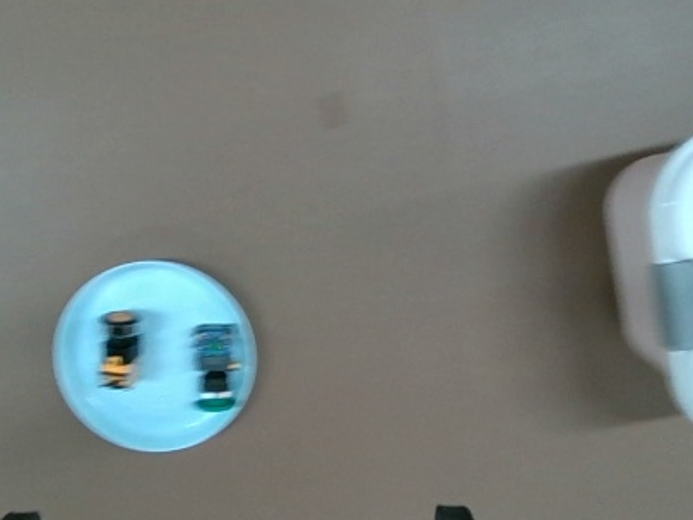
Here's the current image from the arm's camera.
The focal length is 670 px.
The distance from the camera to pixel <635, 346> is 64.9 cm.
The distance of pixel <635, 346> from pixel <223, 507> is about 42.8 cm.
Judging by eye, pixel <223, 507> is 65.0 cm from the camera.
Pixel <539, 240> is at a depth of 63.8 cm.
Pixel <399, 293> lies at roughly 63.5 cm from the camera.
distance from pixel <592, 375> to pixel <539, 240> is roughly 14.3 cm
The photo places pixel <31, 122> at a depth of 59.0 cm.
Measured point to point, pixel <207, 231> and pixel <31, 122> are 19.2 cm apart.
